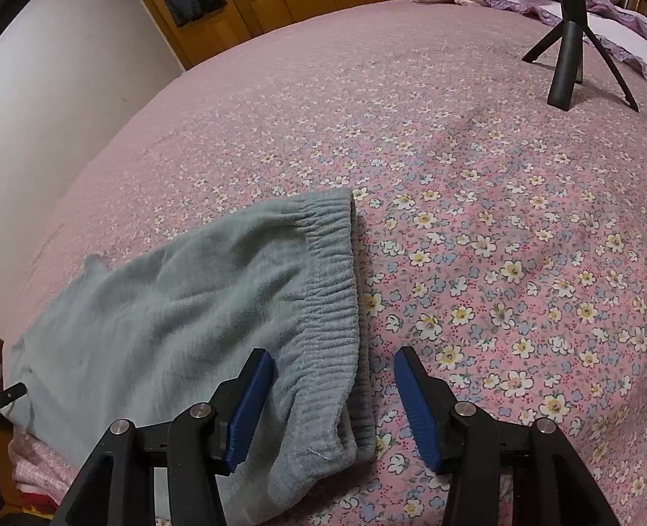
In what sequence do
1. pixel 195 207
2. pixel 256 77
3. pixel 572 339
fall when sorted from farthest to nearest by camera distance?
pixel 256 77 → pixel 195 207 → pixel 572 339

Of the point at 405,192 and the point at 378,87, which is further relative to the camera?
the point at 378,87

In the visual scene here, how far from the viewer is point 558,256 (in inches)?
3.90

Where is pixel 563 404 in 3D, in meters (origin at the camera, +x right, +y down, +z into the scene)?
(0.089, 0.051, 0.068)

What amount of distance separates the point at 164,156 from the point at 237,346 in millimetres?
321

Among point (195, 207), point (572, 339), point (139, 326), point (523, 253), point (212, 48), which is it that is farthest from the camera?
point (212, 48)

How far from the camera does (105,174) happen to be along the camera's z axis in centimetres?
45.6

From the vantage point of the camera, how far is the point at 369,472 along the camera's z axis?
8.2 centimetres

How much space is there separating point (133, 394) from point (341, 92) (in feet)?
1.011

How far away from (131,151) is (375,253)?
0.569 meters

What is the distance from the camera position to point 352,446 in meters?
0.082

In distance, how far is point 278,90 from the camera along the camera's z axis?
0.314 meters

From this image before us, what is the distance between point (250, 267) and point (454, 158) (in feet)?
0.437

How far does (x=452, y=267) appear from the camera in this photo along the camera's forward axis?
0.380 ft

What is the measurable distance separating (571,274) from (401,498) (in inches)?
4.60

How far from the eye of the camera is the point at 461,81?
0.692ft

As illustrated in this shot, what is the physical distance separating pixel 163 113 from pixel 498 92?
0.680 metres

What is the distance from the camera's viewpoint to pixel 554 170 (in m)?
0.125

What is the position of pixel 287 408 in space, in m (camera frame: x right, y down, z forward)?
(-0.014, 0.055, 0.098)

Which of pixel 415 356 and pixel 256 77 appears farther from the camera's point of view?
pixel 256 77

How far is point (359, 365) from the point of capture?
0.104 meters

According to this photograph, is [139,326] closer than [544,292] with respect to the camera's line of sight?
No

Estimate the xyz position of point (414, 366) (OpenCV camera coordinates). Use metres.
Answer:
(0.031, 0.036, 0.091)
